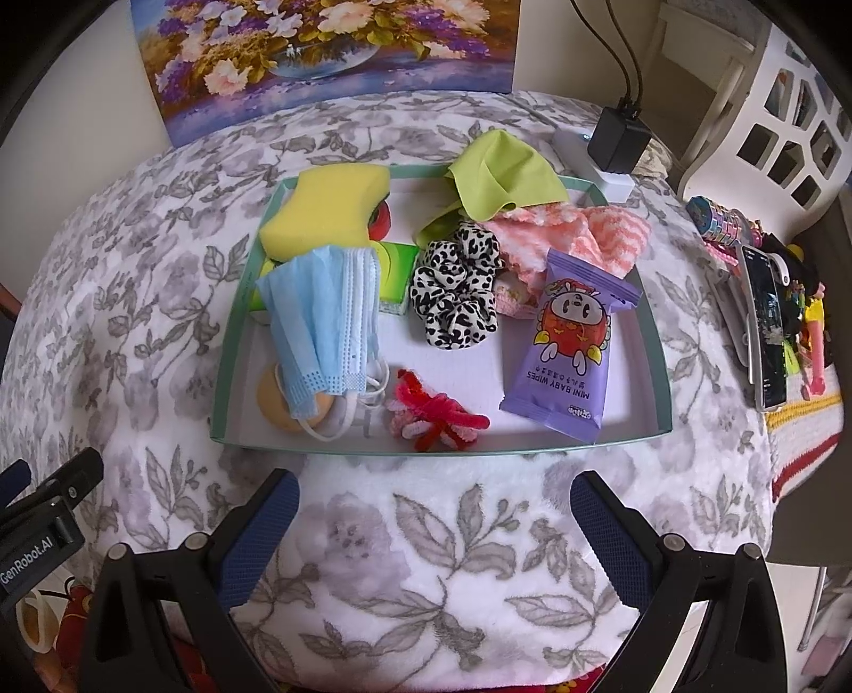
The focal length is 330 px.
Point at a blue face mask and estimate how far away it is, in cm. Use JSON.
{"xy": [320, 299], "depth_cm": 17.1}
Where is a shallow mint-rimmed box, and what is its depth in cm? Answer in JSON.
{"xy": [474, 376], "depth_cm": 20.9}
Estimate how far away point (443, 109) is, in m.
0.332
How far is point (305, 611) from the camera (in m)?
0.156
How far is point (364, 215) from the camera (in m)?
0.194
